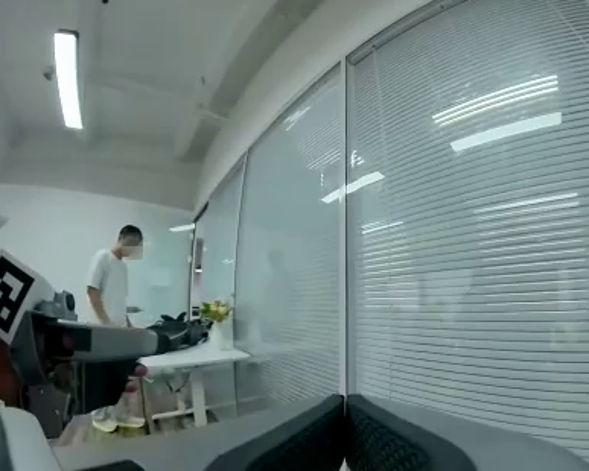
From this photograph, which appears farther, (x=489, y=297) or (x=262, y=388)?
(x=262, y=388)

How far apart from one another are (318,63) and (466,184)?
3.486 ft

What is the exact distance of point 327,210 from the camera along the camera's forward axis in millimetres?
839

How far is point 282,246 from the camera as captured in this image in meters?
1.048

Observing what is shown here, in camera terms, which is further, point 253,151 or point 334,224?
point 253,151

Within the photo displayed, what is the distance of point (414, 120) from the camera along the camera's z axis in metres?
0.607

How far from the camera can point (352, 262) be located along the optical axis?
69.8cm

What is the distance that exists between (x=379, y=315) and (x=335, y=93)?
950mm

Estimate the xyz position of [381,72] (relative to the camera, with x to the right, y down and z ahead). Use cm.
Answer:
(29.3, -64.4, 77.4)

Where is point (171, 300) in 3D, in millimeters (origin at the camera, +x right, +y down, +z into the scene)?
(-1325, 633, 2352)

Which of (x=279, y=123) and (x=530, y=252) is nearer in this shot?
(x=530, y=252)

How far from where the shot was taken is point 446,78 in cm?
53.8

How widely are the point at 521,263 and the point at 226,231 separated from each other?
1722mm

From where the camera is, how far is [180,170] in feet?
8.957

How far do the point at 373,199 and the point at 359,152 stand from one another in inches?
8.02

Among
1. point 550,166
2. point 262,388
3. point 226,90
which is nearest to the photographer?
point 550,166

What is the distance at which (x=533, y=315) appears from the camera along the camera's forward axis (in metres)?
0.269

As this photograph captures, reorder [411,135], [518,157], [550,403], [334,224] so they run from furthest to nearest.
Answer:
[334,224] → [411,135] → [518,157] → [550,403]

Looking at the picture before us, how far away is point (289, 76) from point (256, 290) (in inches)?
50.15

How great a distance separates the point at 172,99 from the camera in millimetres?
2089

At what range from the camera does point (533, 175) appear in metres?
0.319

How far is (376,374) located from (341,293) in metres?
0.270

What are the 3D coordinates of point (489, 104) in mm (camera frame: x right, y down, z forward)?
(459, -362, 423)
